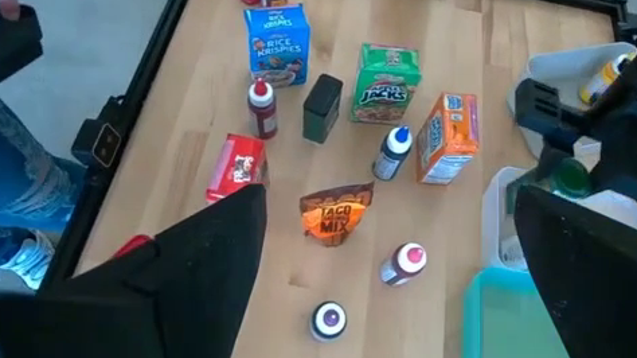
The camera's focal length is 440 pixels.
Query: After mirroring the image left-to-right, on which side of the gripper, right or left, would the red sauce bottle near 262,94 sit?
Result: right
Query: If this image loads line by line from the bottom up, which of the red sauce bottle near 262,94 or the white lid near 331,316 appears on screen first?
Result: the white lid
